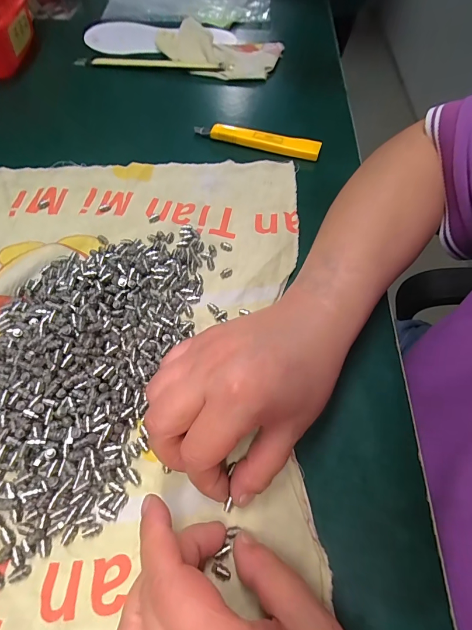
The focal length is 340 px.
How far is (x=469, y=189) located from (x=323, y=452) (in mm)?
209

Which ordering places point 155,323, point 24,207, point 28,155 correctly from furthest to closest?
point 28,155 > point 24,207 > point 155,323

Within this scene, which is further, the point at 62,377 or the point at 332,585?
the point at 62,377

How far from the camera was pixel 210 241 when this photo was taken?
295mm

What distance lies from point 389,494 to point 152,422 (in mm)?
146

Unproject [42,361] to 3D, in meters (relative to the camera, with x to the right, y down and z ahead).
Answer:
(-0.125, 0.030, 0.222)

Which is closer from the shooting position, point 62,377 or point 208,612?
point 208,612

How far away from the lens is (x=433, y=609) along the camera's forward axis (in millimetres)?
179

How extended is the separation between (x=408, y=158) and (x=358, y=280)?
127mm

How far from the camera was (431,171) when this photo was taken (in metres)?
0.257

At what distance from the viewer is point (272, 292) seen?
0.270m

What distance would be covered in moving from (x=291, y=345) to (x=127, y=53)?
20.07 inches

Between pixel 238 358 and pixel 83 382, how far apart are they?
0.110m

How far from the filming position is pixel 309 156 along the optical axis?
34.7cm

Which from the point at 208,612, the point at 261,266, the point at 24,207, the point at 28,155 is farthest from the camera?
the point at 28,155

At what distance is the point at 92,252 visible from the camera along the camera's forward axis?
0.944 ft

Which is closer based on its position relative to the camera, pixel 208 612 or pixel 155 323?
pixel 208 612

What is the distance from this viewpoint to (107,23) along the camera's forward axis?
533mm

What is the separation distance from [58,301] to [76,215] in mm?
107

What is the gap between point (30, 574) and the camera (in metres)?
0.184

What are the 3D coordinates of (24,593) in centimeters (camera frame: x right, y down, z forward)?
(-11.1, 14.6, 18.0)

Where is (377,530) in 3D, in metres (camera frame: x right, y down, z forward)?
(0.080, 0.122, 0.194)

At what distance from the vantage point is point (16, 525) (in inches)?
7.62
